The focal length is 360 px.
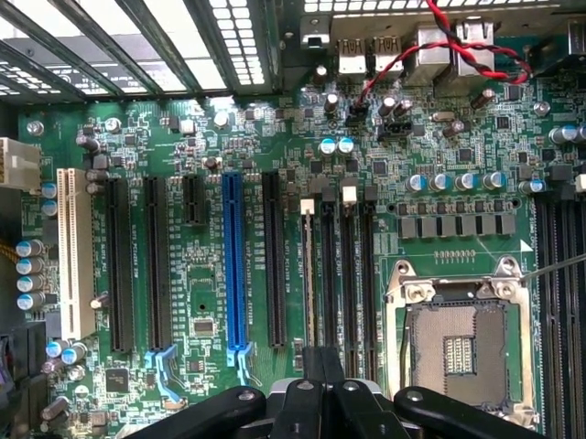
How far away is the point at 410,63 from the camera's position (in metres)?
0.174

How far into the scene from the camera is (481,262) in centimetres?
19.0

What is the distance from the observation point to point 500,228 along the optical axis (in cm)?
18.6

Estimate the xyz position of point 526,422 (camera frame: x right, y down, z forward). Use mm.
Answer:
(122, 104, 186)

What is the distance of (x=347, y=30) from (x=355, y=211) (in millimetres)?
87

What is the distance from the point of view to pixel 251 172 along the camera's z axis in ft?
0.632

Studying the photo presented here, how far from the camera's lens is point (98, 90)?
7.18 inches

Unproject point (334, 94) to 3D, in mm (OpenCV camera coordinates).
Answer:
(21, -65, 181)

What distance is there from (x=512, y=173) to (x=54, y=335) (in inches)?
10.19

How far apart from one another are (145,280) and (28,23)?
12.1cm

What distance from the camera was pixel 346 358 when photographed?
0.620ft

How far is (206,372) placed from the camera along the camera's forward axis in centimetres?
19.1

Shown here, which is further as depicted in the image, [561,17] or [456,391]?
[456,391]

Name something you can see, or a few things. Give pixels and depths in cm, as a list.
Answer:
- open CPU socket [453, 351]: 18.9 cm

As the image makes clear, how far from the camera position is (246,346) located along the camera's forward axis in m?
0.185

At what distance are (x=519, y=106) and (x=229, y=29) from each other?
0.158m
